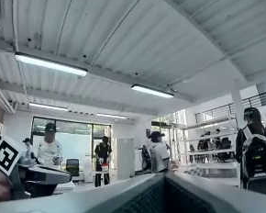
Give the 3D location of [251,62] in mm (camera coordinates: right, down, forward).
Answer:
(2606, -1028, 2285)

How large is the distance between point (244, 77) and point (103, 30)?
3233 mm

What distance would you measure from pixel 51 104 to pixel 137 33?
3869 millimetres

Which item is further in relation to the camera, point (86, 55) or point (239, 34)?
point (86, 55)

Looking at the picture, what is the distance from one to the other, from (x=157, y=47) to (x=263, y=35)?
6.407 feet

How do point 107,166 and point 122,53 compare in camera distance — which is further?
point 107,166

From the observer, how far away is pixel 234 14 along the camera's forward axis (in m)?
1.397

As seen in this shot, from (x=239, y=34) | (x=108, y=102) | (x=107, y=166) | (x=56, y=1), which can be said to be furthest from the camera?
(x=108, y=102)

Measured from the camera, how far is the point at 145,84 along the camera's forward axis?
3454 mm

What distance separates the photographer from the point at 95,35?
80.54 inches

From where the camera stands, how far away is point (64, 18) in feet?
5.665

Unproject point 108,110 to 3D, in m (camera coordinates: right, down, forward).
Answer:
(-0.891, 0.150, 5.142)

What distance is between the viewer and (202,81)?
3.290 metres

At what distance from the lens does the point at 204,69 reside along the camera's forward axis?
8.312ft

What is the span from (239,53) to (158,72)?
1719 mm

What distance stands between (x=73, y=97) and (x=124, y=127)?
248.3cm

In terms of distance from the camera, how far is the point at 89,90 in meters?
3.912

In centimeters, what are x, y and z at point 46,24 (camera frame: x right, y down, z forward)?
(-132.2, -116.8, 178.2)

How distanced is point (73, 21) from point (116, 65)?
1223 mm

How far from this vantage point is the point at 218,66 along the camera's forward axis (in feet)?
8.498

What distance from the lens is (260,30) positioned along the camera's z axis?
4.927 feet

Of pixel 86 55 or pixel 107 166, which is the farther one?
pixel 107 166

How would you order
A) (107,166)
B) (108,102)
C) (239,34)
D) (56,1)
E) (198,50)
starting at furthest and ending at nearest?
(108,102), (107,166), (198,50), (239,34), (56,1)
